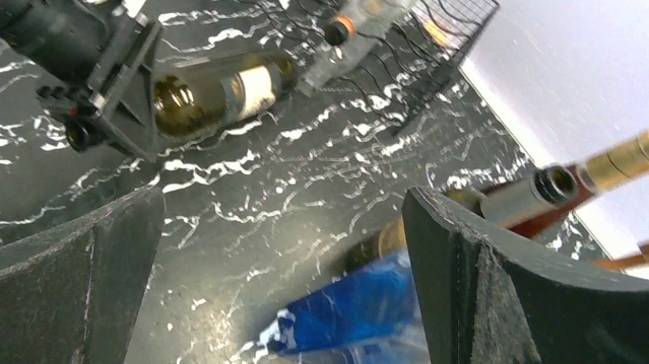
1. is the blue bottle located at column 353, row 311 left of the jaws
Yes or no?
no
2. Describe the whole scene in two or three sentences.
Several bottles lie on a dark surface with white marble-like veins, and a black wire rack stands near the top. A green bottle with a pale label is near the upper left, and a bright blue object is near the bottom. Dark gripper fingers show at the lower edges, and a pale wall is at the upper right.
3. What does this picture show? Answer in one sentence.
It shows a gripper's view of several bottles and a black wire rack on a dark marble-patterned surface.
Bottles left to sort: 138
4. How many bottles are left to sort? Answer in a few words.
138 bottles
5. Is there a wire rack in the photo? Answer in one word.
Yes
